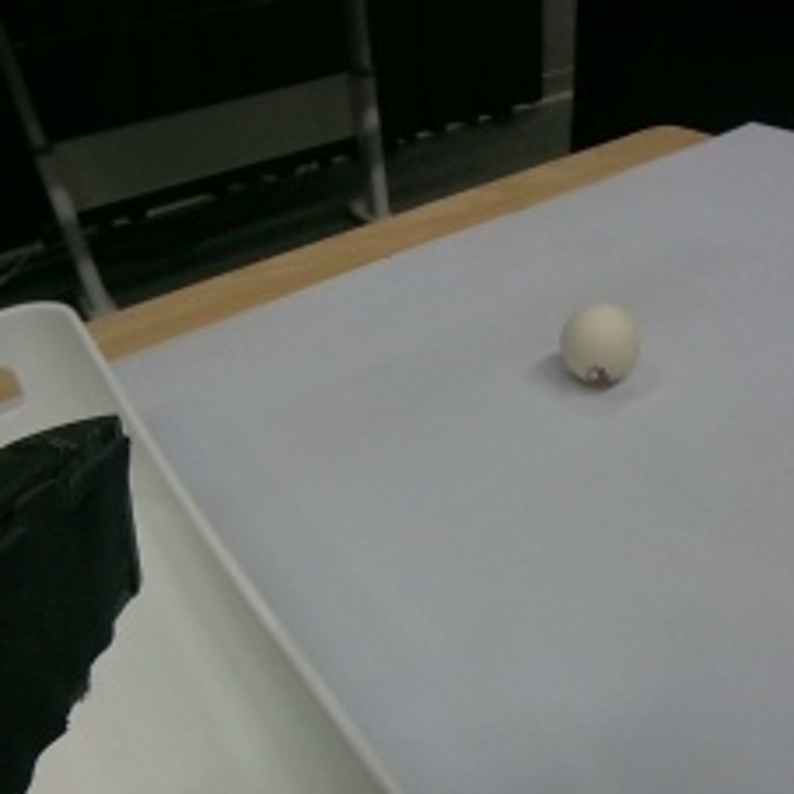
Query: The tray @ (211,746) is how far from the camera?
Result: 24.9 cm
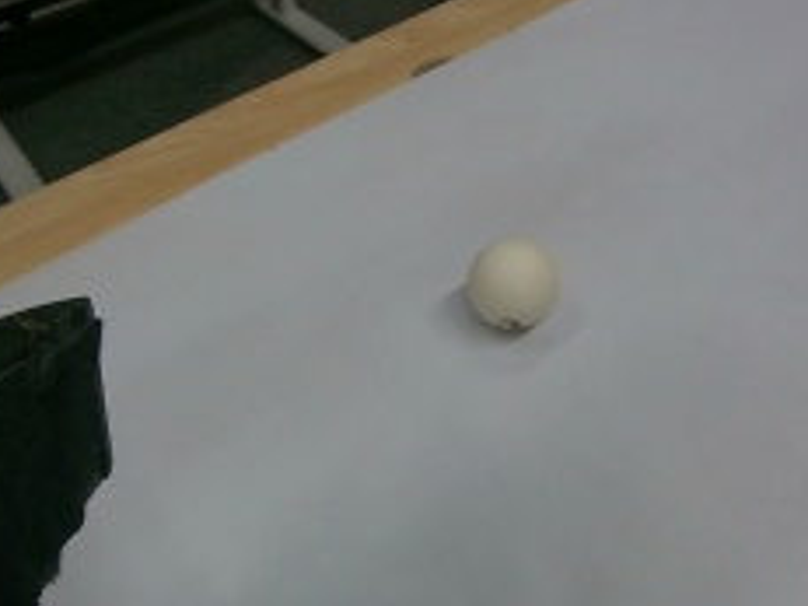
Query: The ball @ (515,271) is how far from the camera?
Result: 32.3 cm
